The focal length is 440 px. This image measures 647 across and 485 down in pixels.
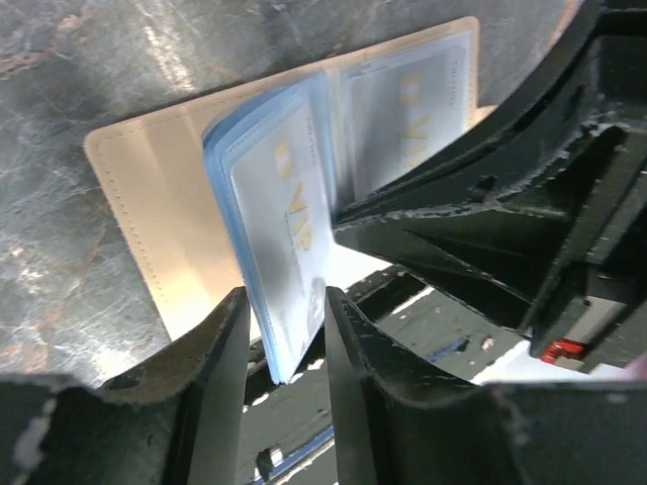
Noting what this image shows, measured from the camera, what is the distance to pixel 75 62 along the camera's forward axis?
0.116m

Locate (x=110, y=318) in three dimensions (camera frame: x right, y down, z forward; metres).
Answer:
(-0.078, 0.028, 0.156)

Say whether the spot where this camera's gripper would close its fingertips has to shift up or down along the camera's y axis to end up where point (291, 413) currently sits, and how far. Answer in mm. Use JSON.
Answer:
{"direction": "down", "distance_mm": 74}

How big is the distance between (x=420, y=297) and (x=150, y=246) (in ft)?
0.514

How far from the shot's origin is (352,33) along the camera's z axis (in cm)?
15.9

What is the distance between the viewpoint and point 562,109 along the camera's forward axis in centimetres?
9.7

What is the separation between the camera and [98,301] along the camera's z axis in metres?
0.150

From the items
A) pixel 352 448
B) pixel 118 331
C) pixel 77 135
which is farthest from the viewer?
pixel 118 331

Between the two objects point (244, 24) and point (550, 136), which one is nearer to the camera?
point (550, 136)

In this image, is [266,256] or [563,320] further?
[266,256]

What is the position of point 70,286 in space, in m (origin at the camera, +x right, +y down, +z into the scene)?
(-0.086, 0.015, 0.142)

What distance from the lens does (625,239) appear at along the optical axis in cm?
11.4

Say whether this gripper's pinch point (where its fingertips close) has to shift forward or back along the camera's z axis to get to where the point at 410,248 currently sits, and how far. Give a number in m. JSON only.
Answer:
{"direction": "forward", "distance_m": 0.019}

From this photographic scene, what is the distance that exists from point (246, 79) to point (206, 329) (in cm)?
8.7

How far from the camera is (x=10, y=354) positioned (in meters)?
0.141

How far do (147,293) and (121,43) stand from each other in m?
0.085

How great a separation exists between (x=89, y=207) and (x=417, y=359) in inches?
4.32

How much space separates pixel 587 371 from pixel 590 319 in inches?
1.17

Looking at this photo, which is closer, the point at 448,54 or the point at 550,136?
the point at 550,136

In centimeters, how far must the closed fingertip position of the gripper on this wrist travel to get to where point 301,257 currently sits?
2.3

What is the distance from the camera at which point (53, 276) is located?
0.138m

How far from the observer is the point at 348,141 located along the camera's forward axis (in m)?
0.170

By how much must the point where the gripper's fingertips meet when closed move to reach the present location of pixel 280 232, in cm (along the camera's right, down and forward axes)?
(-0.3, -2.2, 0.3)

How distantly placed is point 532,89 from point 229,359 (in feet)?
0.345

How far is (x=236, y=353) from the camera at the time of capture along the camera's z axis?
0.106 m

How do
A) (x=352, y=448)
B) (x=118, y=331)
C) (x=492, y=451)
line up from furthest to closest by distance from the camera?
(x=118, y=331) → (x=352, y=448) → (x=492, y=451)

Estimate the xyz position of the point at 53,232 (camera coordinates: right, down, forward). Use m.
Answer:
(-0.085, -0.003, 0.132)
